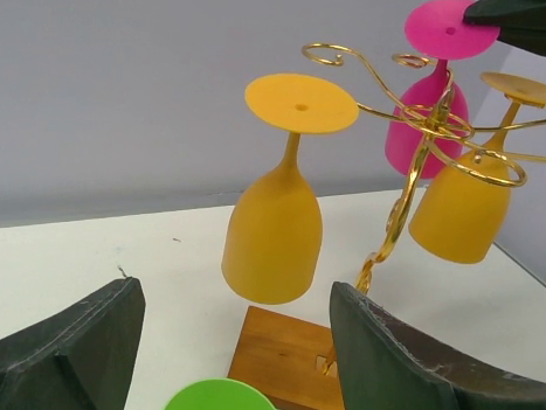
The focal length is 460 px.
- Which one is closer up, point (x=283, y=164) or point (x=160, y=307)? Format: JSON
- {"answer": "point (x=283, y=164)"}
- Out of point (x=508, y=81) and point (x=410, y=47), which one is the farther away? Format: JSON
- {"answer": "point (x=410, y=47)"}
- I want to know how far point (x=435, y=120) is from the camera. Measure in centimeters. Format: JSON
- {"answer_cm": 35.7}
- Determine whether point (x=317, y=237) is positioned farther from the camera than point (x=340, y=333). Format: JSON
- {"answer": true}
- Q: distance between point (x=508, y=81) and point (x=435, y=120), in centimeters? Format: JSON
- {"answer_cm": 10.7}
